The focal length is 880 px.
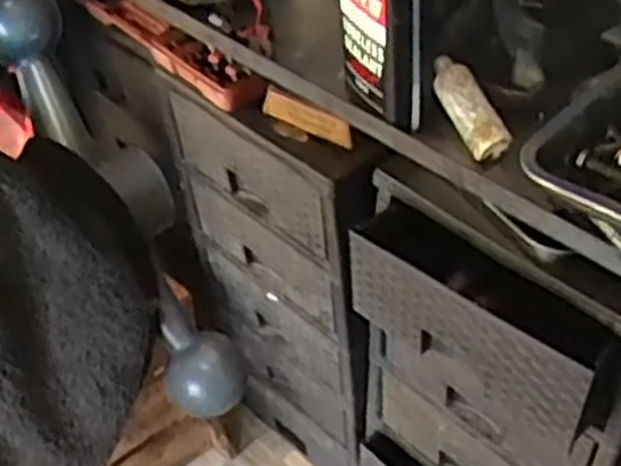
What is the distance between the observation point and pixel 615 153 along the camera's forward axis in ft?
2.431

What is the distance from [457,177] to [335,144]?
24.5 centimetres

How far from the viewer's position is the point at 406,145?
2.834 feet

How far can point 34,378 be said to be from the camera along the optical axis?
0.660 ft

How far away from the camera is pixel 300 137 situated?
106.7cm

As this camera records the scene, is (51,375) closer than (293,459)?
Yes

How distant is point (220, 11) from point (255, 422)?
0.875m

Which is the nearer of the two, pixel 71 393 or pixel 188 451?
pixel 71 393

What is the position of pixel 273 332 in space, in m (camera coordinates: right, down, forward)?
(-0.058, 0.158, 1.393)

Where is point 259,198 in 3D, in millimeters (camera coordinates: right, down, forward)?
(-68, -47, 1188)

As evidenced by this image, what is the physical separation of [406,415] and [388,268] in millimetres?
331

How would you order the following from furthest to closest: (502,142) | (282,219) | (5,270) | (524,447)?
1. (282,219)
2. (524,447)
3. (502,142)
4. (5,270)

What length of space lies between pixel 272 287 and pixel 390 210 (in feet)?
1.140

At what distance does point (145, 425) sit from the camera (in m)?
1.488

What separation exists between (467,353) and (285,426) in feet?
2.453

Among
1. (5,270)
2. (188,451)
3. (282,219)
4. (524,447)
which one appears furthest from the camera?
(188,451)

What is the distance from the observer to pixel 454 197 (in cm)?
93.1

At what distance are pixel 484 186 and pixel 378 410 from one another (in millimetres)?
531

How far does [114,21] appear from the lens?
1.262 meters

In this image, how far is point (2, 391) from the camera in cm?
19.5

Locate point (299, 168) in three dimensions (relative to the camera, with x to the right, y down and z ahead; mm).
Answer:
(-13, -77, 1048)

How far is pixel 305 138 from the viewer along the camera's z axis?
106.5cm

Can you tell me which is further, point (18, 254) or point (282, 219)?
point (282, 219)
